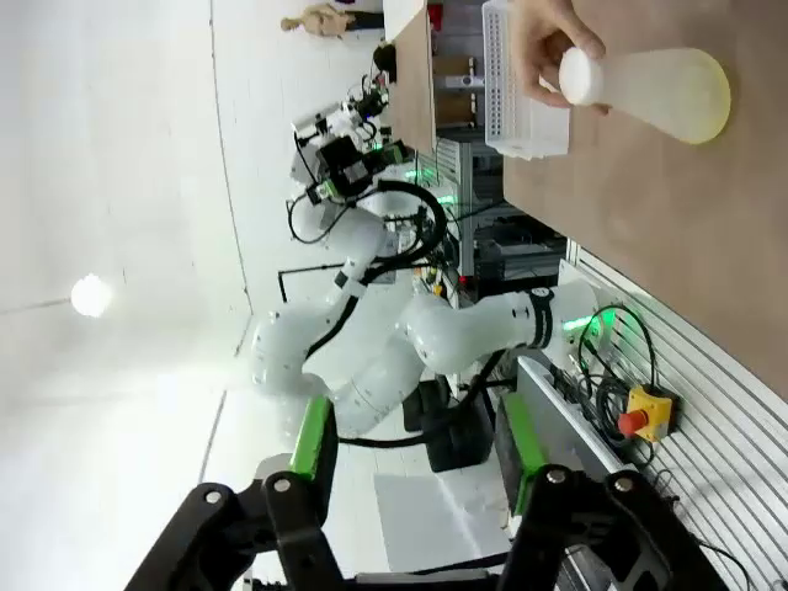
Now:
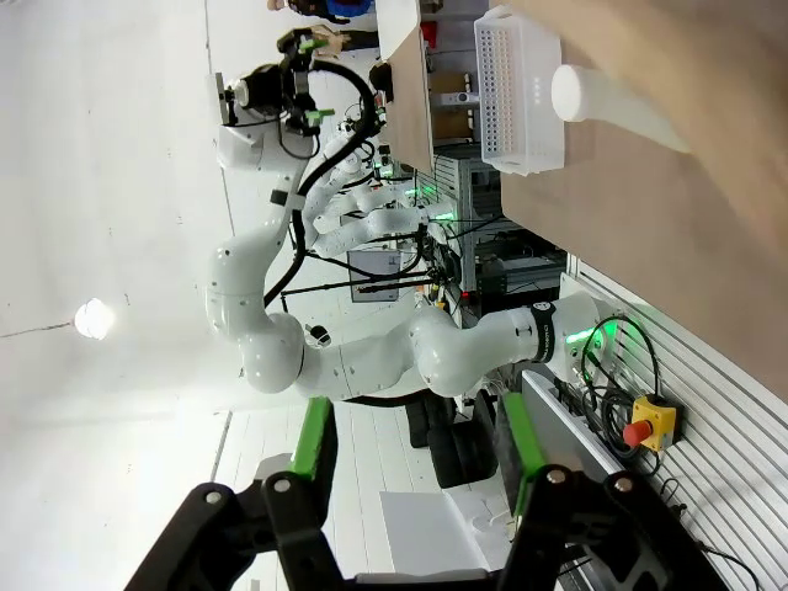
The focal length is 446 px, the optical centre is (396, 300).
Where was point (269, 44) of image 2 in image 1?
[273, 22]
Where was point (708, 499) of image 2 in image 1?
[701, 491]
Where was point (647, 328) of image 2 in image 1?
[645, 318]
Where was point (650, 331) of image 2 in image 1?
[648, 321]
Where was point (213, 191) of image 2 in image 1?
[213, 170]
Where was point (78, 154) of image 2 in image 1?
[78, 131]
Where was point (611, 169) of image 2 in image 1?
[615, 156]
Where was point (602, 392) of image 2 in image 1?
[598, 380]
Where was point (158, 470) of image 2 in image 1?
[152, 449]
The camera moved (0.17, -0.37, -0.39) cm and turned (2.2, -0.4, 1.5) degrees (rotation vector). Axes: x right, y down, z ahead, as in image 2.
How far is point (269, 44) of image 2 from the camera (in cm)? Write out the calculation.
Same point in image 1: (273, 22)
Lens distortion: too large to triangulate
Estimated depth ≈ 332.9 cm
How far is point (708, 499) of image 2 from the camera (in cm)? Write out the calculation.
Same point in image 1: (701, 491)
Lens distortion: too large to triangulate
Estimated depth ≈ 55.2 cm
